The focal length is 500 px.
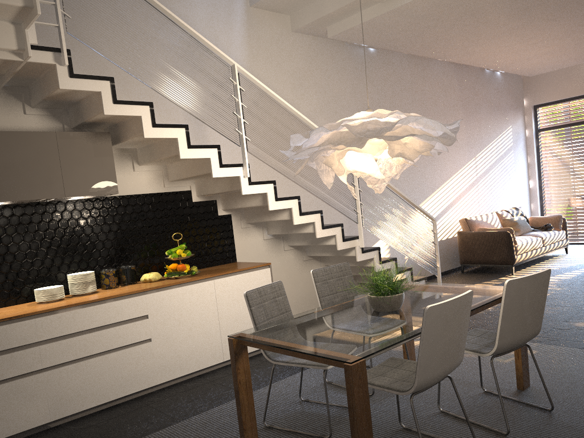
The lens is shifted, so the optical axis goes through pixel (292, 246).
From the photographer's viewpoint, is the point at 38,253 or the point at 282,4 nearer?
the point at 38,253

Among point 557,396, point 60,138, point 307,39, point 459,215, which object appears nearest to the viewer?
point 557,396

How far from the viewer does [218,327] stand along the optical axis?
4.73 metres

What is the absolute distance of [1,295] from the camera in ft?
13.3

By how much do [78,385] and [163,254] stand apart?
154 cm

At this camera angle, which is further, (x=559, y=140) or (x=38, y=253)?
(x=559, y=140)

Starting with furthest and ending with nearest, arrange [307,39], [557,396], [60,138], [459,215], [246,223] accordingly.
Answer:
[459,215], [307,39], [246,223], [60,138], [557,396]

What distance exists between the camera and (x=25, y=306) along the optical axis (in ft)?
13.1

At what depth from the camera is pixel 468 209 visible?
895 centimetres

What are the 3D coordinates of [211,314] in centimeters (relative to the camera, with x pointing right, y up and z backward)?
(-74, -63, -468)

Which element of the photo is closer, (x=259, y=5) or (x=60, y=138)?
(x=60, y=138)

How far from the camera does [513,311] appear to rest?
2.87m

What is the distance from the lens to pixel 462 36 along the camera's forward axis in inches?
266

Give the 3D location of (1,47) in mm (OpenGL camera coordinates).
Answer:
(-1870, 1282, -3250)

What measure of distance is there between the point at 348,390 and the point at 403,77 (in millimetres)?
6431

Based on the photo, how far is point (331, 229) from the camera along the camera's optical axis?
534 centimetres

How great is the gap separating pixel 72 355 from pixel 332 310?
2.04 metres

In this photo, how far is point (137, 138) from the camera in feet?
14.1

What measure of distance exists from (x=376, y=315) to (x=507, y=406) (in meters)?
1.07

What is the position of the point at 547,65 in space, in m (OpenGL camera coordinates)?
(4.62, 3.27, -9.11)

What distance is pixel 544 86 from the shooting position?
10.1m

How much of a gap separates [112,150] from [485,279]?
18.8 feet

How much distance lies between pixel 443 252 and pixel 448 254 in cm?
15
